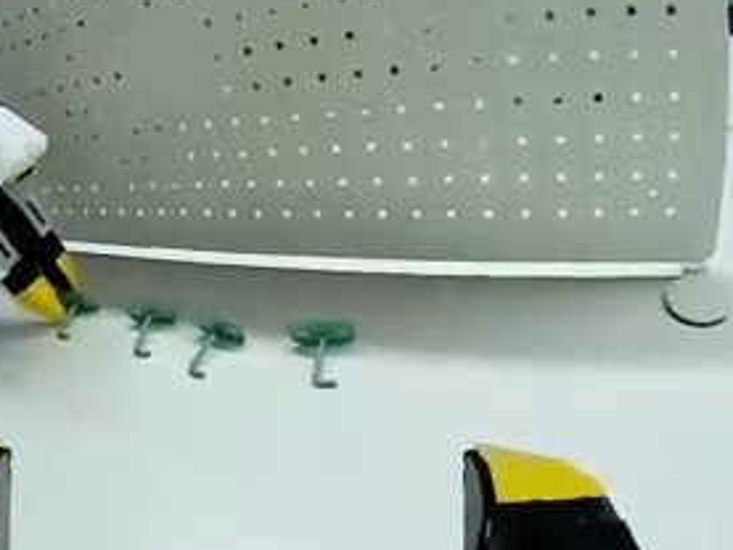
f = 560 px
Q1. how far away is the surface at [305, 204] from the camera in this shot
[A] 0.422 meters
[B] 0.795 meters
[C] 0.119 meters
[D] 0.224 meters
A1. A

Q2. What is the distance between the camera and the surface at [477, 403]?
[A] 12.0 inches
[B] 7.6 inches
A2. A

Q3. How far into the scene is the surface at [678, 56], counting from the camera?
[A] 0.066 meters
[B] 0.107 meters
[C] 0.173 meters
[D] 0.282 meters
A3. D

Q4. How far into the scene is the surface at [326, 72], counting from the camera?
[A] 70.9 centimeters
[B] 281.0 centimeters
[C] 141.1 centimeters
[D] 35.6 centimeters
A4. D

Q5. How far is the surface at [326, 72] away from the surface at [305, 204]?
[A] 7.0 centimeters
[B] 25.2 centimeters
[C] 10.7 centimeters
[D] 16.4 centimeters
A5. C

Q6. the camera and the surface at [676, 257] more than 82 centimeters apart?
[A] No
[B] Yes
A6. A

